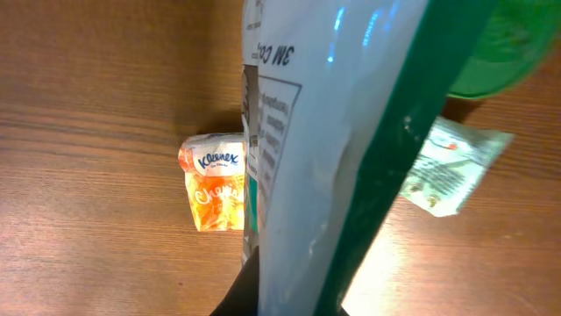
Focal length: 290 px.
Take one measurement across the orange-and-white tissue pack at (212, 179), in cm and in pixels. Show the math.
Actual size ≈ 7.4 cm
Edge pixels: (210, 134), (215, 230)
Size in the image = √((215 − 210)² + (230 − 134)²) = 96 px
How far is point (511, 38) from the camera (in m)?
0.119
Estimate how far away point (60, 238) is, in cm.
24.7
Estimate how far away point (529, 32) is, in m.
0.118
